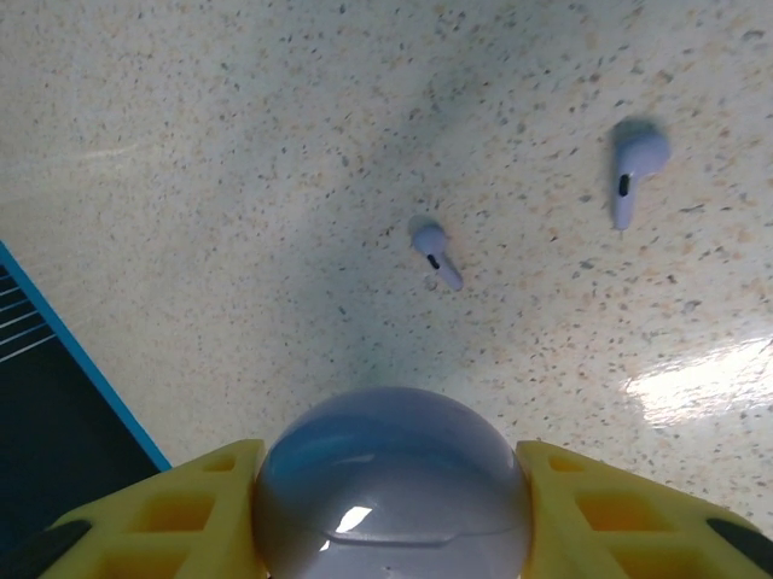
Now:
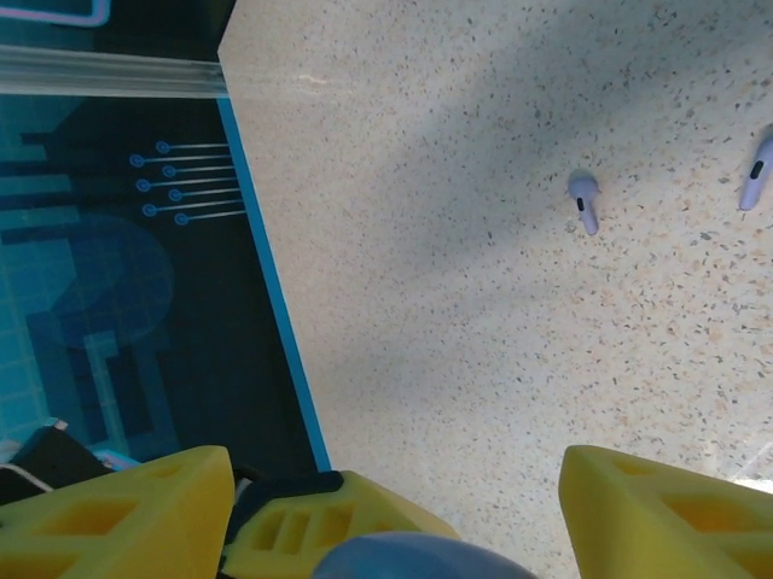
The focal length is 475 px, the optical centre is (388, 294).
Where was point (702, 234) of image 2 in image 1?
[582, 263]
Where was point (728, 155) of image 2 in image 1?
[581, 168]
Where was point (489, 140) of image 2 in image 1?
[301, 203]
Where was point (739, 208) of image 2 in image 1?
[614, 227]
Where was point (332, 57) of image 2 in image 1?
[79, 139]
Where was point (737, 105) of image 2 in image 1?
[571, 109]
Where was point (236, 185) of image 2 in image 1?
[30, 307]
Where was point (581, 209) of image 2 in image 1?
[436, 266]
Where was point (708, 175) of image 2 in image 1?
[566, 196]
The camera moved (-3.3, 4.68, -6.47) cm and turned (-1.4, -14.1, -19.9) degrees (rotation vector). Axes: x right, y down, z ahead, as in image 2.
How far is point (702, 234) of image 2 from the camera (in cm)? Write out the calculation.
Same point in image 1: (582, 263)
Lens distortion: small
With the camera's turn undone = (582, 263) rotated by (1.4, 14.1, 19.9) degrees = (736, 346)
Disparity in y = 346 - 234 = 112 px
Pixels from centre = 346 - 294 = 52 px
Depth = (focal length * move down - pixels from centre * move ahead) / disparity = (475 * 4.68 - 52 * (-6.47)) / 112 = (2223 - (-336.44)) / 112 = 2559.44 / 112 = 22.9 cm
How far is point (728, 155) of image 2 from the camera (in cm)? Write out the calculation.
Same point in image 1: (581, 168)
Lens distortion: small
With the camera's turn undone = (581, 168) rotated by (1.4, 14.1, 19.9) degrees = (777, 242)
Disparity in y = 242 - 155 = 87 px
Pixels from centre = 242 - 294 = -52 px
Depth = (focal length * move down - pixels from centre * move ahead) / disparity = (475 * 4.68 - (-52) * (-6.47)) / 87 = (2223 - 336.44) / 87 = 1886.56 / 87 = 21.7 cm
